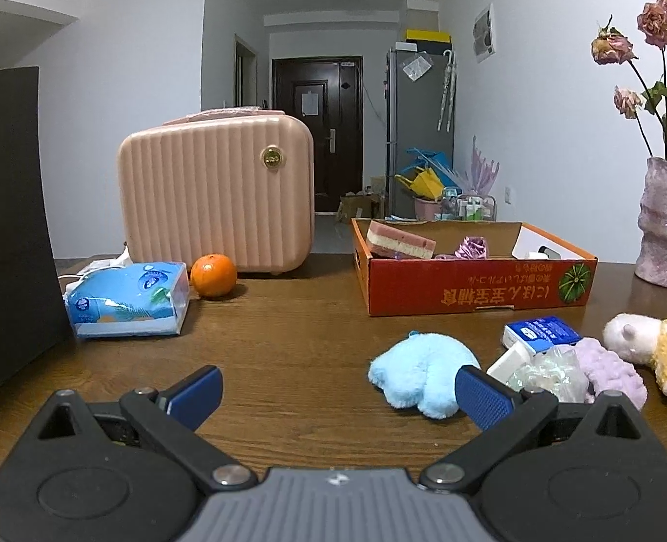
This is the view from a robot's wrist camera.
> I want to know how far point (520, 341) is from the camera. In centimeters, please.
31.6 centimeters.
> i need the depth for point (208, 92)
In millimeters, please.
2546 millimeters.
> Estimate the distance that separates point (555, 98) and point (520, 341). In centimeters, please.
140.4 centimeters.
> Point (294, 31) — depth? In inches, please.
158.7 inches.
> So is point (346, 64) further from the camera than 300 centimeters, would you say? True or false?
True.
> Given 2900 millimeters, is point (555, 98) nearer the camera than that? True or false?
True.
